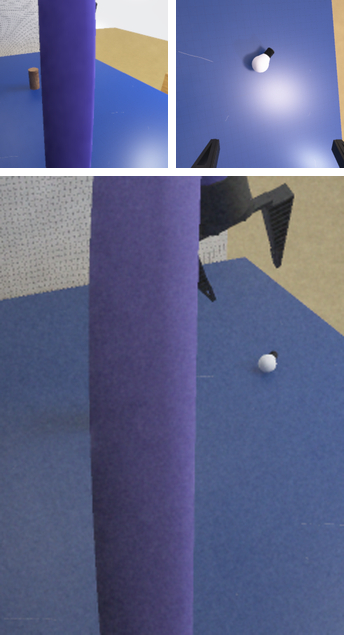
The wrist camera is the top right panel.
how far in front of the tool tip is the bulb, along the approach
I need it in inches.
7.3 in.
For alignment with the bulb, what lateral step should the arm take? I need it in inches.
Left 0.1 in.
